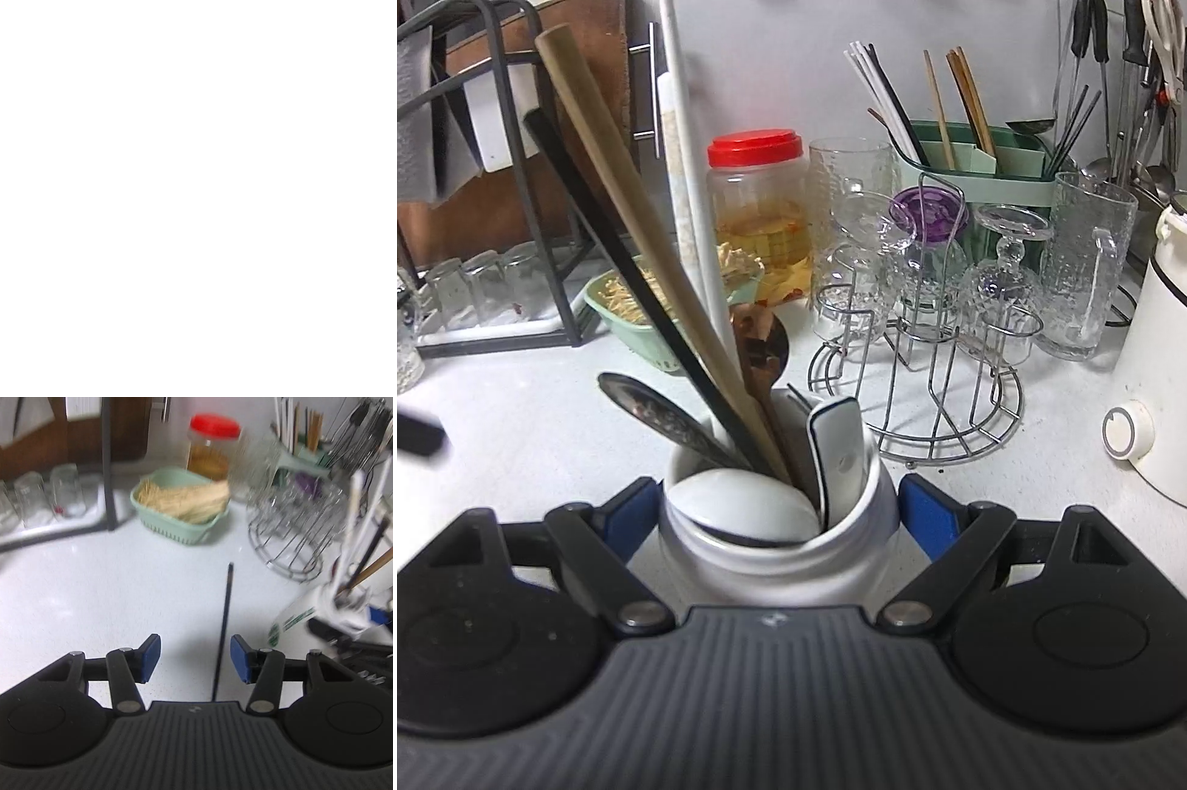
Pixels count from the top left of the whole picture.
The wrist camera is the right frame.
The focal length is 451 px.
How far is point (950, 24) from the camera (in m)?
0.337
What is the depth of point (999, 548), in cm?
7.2
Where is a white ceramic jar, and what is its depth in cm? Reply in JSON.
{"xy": [770, 547], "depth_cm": 10.3}
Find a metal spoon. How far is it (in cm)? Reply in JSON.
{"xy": [654, 414], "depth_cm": 11.5}
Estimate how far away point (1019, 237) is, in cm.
27.0
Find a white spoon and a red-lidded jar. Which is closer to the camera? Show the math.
White spoon: pixel (740, 505), depth ≈ 10.7 cm
Red-lidded jar: pixel (758, 201), depth ≈ 39.8 cm
Comparison: 10.7 < 39.8
Closer: white spoon
